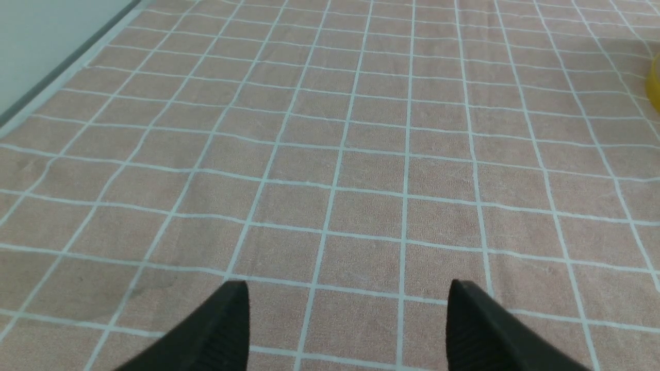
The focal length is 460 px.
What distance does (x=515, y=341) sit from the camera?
0.279 ft

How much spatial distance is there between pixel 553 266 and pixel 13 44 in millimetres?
429

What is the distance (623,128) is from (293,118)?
26.4cm

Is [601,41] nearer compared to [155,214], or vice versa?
[155,214]

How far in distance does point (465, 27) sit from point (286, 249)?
1.186 ft

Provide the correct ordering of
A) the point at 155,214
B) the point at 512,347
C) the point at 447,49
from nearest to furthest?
the point at 512,347
the point at 155,214
the point at 447,49

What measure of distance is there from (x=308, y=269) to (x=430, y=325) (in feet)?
0.233

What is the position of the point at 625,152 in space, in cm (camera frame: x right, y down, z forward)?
(21.9, -2.9, 35.0)

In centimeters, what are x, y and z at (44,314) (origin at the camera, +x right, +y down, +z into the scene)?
(-14.2, 6.1, 23.0)

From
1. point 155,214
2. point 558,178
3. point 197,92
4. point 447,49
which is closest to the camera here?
point 155,214

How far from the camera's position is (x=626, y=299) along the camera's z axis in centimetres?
25.3

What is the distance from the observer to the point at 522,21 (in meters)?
0.526

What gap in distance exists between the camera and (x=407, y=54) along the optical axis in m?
0.453

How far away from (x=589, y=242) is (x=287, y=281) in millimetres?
182

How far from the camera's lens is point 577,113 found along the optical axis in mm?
388

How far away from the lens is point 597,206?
0.305m

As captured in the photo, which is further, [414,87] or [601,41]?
[601,41]

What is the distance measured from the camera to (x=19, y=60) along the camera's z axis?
1.253ft

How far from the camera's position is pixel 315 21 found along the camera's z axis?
1.643 feet

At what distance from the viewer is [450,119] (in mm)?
373

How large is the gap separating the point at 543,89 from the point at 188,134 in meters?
0.304

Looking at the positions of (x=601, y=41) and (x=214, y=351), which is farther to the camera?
(x=601, y=41)

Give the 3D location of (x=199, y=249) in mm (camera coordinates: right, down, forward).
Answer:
(-76, 33, 264)
